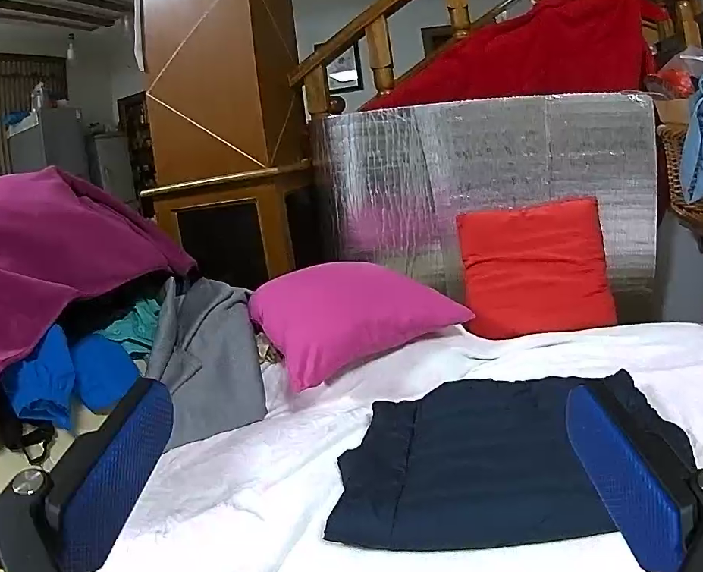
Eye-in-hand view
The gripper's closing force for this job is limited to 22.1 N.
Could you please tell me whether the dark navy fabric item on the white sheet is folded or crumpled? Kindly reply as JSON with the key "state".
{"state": "folded"}
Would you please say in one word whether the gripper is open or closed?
Open
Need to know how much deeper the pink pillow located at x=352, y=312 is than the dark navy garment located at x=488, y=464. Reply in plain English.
Looks like 331 mm.
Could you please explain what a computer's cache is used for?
A cache keeps frequently used data close at hand so that it can be accessed more quickly.
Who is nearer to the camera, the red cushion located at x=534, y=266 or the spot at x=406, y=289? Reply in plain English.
the spot at x=406, y=289
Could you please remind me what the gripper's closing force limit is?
22.1 N
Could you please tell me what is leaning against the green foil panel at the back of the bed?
The foil panel is actually silver, and a red cushion is leaning against it.
